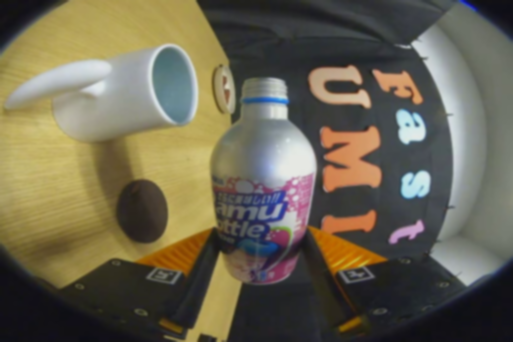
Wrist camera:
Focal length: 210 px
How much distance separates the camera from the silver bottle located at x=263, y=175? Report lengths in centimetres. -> From where the picture was taken, the silver bottle located at x=263, y=175 is about 10.1cm away.
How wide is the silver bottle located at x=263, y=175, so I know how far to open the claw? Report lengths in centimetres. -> Edge to edge, the silver bottle located at x=263, y=175 spans 5.8cm.
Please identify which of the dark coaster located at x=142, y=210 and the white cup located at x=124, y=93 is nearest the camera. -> Between the white cup located at x=124, y=93 and the dark coaster located at x=142, y=210, the nearer to the camera turns out to be the white cup.
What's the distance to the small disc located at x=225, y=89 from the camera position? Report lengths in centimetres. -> The range from the camera to the small disc located at x=225, y=89 is 62.2cm.
